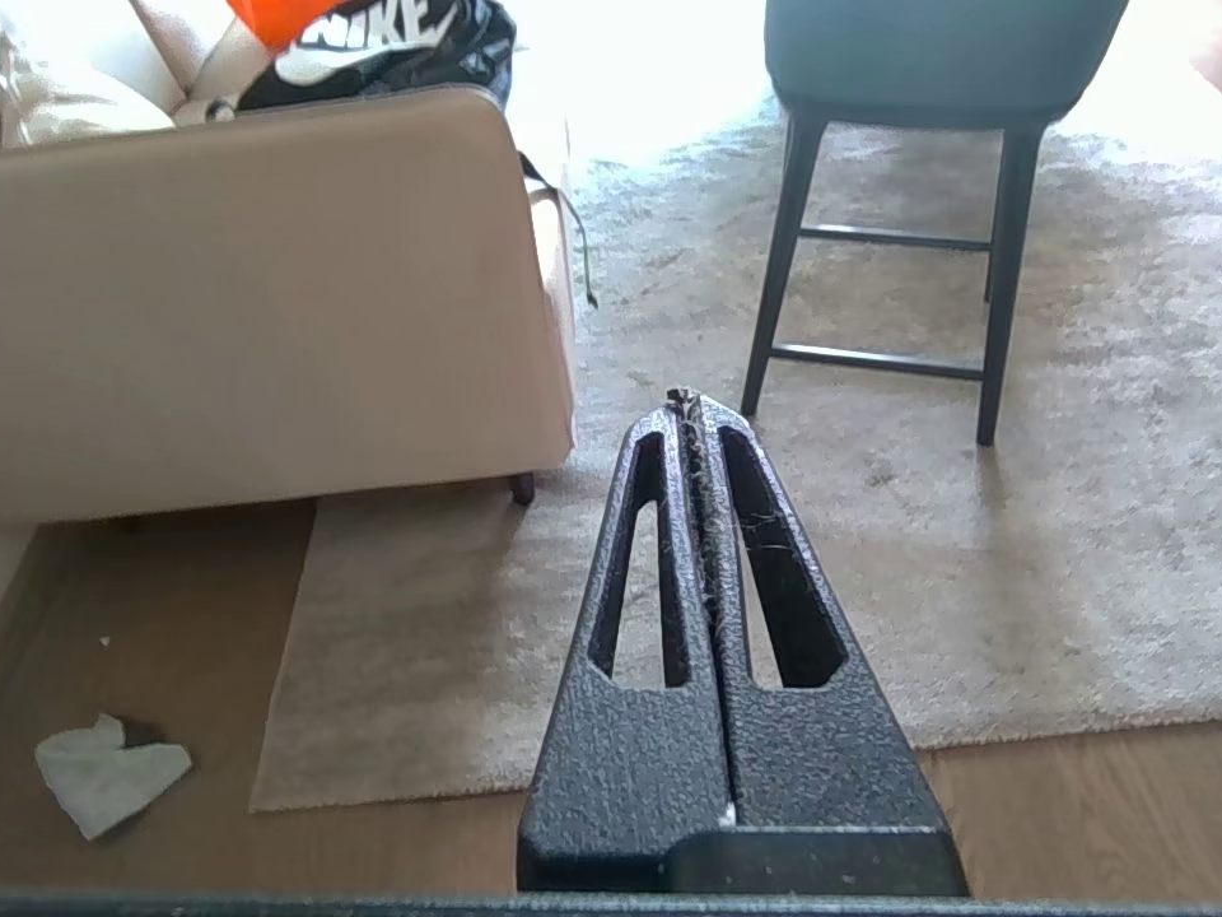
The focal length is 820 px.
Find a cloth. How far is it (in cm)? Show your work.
Position in the image: (111, 773)
Edges: (83, 726), (147, 806)
Size in the image = √((147 - 83)² + (806 - 726)²) = 102 px
Actual size ≈ 12.9 cm
Distance = focal length · actual size / size in the image = 820 · 12.9 / 102 = 103.7 cm
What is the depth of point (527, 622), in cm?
113.9
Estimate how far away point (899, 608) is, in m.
1.096
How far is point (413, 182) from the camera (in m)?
0.802
